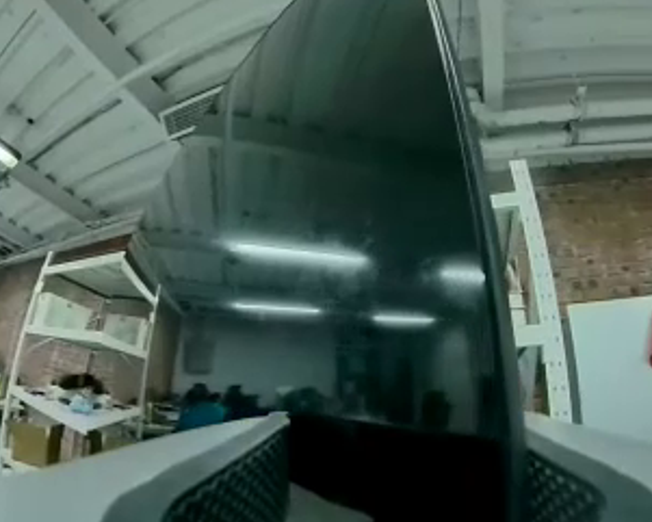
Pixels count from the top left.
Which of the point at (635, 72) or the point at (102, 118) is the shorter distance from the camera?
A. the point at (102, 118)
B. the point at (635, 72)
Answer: B
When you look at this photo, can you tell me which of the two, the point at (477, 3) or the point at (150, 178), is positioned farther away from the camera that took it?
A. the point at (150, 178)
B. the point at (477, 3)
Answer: A
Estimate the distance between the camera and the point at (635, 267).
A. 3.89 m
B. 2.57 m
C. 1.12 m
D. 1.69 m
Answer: C
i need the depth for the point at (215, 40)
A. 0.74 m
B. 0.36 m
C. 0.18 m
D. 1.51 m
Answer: D
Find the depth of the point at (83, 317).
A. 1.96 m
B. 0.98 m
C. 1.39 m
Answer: A
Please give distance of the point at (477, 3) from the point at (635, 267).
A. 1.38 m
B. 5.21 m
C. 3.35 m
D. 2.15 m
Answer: A
